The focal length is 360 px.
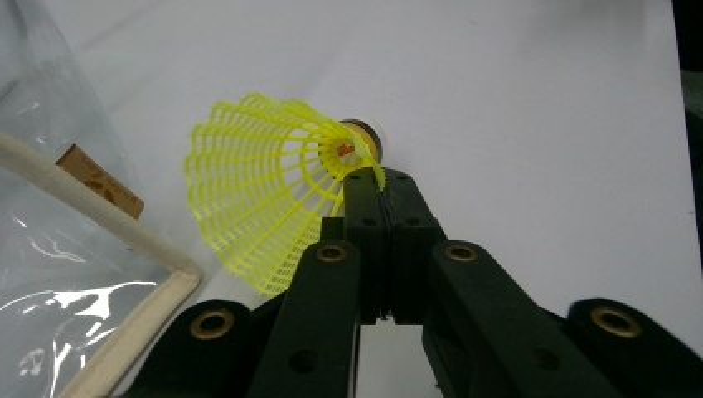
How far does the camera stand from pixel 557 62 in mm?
214

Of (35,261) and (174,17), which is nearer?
(35,261)

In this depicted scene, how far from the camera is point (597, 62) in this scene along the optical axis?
0.212m

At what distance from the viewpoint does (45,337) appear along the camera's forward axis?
0.410 ft

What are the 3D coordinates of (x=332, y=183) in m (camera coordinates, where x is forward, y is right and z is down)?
(0.158, -0.008, -0.007)

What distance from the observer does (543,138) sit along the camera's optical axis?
174mm

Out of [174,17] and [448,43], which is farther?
[174,17]

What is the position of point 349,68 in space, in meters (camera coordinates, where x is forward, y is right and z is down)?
(0.216, -0.001, -0.078)

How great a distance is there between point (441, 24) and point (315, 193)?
0.168 m

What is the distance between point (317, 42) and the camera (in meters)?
0.236

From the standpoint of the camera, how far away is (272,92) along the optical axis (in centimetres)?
20.5

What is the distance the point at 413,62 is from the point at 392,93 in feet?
0.112

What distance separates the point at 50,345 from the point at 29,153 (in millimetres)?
69

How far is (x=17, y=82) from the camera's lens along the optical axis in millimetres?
220

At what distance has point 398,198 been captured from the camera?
3.81 inches

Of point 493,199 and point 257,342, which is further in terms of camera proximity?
point 493,199

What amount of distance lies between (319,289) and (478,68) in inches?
7.59

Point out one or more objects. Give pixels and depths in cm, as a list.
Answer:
- white worktop [538,125]: 18.1 cm
- yellow plastic-skirted shuttlecock [266,188]: 14.5 cm
